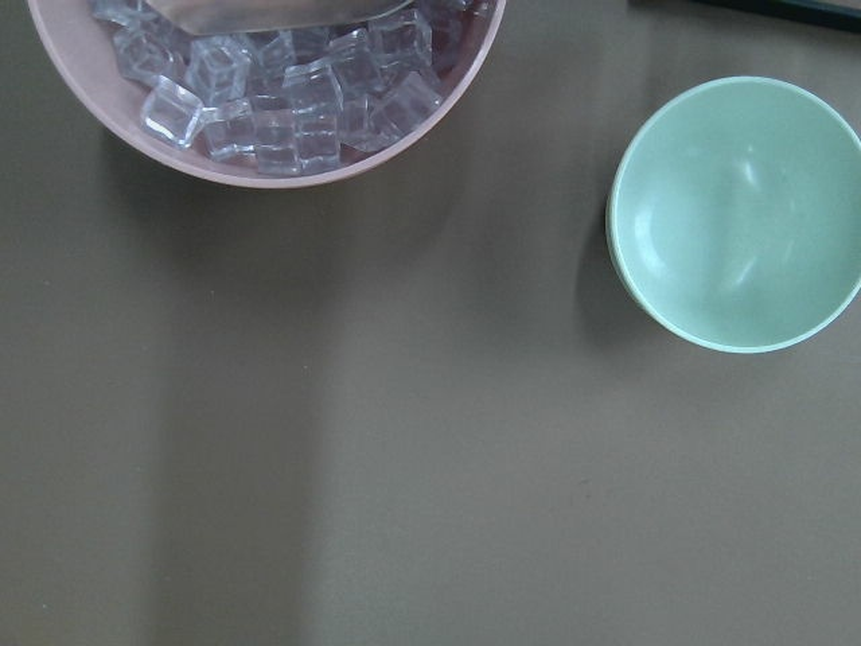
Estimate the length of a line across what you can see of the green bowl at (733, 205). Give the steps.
True span: about 13.4 cm
Edges: (733, 78), (733, 351)
Span in the image = 351 - 78 = 273 px
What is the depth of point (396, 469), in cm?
35.7
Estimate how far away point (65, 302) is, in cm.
34.5
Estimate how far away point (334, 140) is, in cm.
29.9
